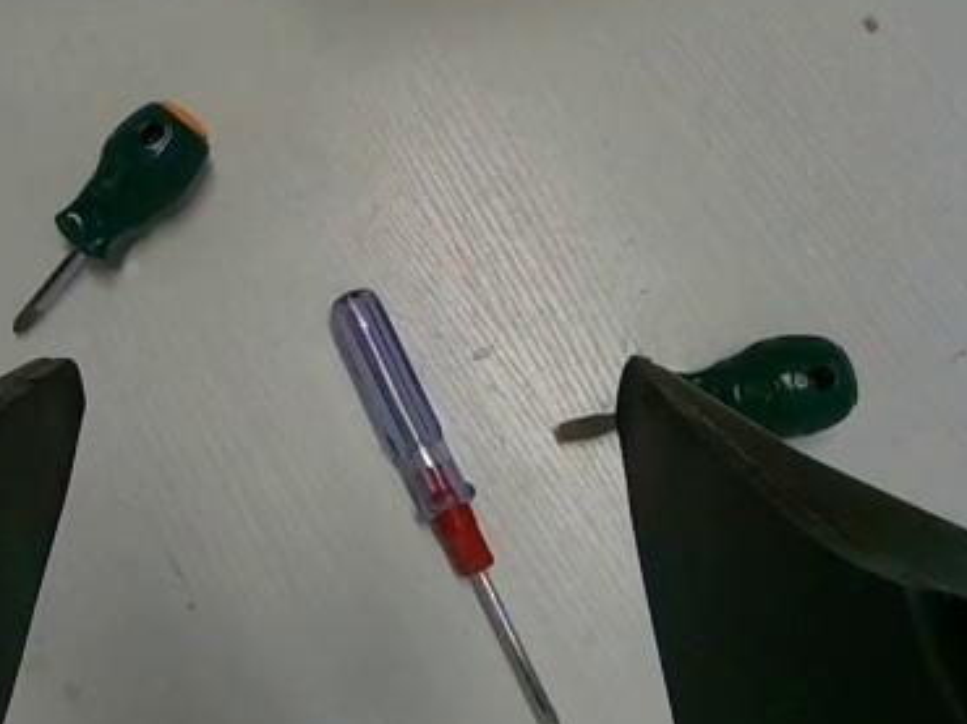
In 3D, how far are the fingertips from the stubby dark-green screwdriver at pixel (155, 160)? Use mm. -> Distance is 226 mm.
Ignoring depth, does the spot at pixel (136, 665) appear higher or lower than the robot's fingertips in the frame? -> The spot at pixel (136, 665) is lower in the frame.
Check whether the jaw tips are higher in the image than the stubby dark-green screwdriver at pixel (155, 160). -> No.
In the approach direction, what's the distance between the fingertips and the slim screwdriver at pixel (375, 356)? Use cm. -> 12.1 cm.
